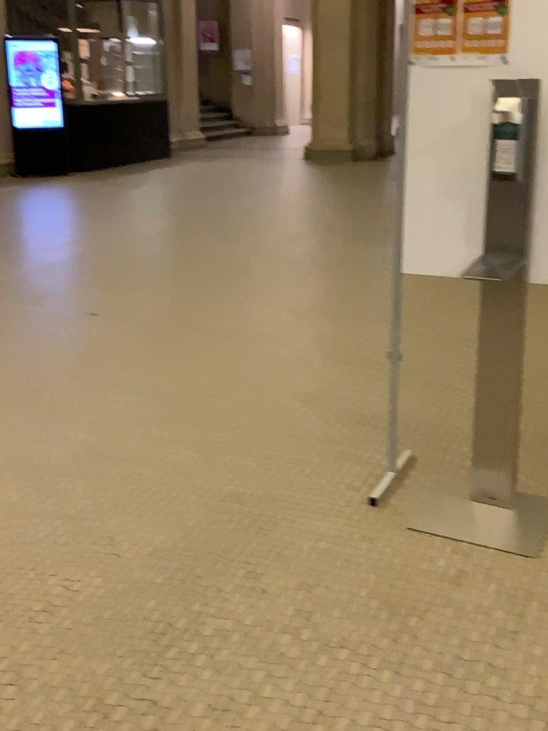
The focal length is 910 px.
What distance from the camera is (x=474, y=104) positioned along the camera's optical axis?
2.71 m

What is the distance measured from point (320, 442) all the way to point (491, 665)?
1408 mm

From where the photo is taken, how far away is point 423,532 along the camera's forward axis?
284 cm

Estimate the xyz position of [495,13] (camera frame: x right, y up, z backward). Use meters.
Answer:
(0.65, 1.03, -2.61)

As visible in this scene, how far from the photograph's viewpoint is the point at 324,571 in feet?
8.62

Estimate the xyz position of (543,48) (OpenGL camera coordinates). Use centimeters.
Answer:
(78, 91, -257)

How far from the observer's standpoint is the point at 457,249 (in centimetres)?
284

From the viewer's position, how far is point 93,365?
14.3ft

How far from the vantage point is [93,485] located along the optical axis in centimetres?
316

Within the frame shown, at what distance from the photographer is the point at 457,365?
4.33m

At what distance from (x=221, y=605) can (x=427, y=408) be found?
1623 mm

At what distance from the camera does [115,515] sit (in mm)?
2951

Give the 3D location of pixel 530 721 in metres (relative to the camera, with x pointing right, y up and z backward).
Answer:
(0.56, -0.77, -2.02)

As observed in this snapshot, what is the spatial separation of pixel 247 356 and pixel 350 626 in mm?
2228

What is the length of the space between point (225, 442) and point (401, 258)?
1.06 m

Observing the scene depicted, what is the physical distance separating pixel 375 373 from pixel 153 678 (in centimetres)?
228

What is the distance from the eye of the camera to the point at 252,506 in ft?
9.88
